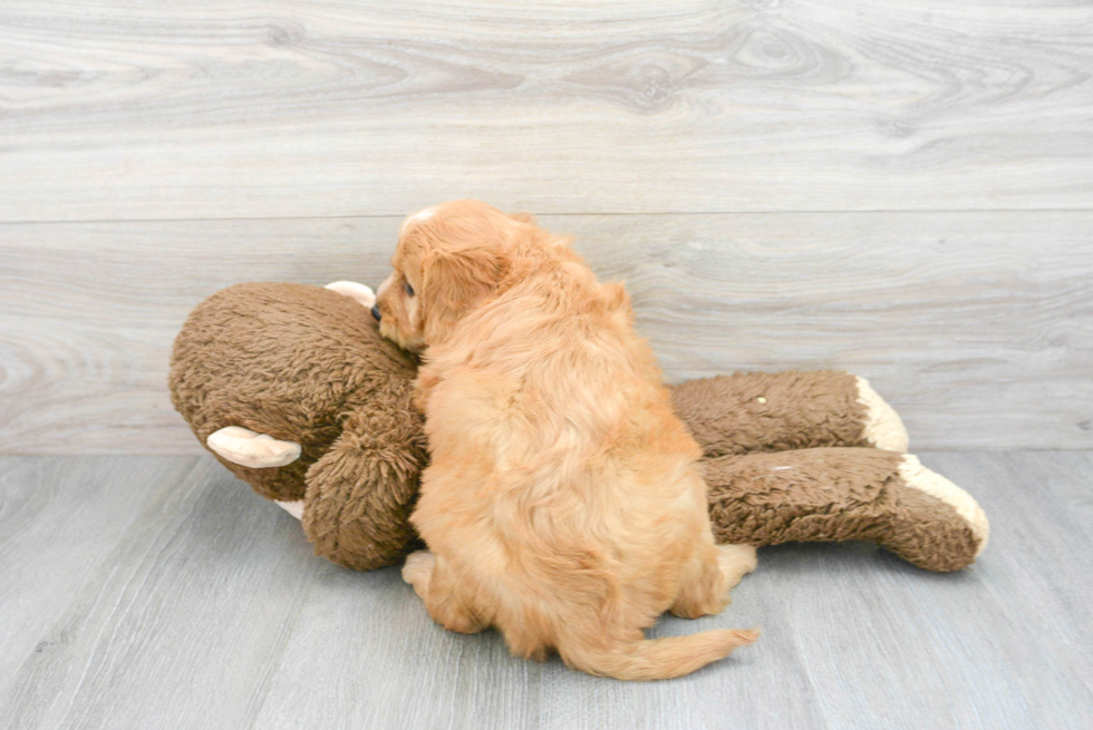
How far from the camera would you say the stuffed animal toy near x=370, y=438 is (inches)? Format: JSON
Answer:
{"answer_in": 25.8}
Tell me the distance from the viewpoint to the golden puppy near x=551, y=455. In inches, please. Format: JSON
Answer:
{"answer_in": 23.0}
Estimate depth: the surface at x=36, y=341. In inches, please. Format: JSON
Answer:
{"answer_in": 31.7}
Distance, the surface at x=36, y=341 to the stuffed animal toy near x=370, y=438 (inches)? Format: JSON
Answer:
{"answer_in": 13.0}
Report the depth value at the surface at x=142, y=75. In inches, please. Format: JSON
Answer:
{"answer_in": 28.4}
how about the surface at x=987, y=250, is it farther than 71 inches from the camera
Format: JSON
Answer:
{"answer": false}
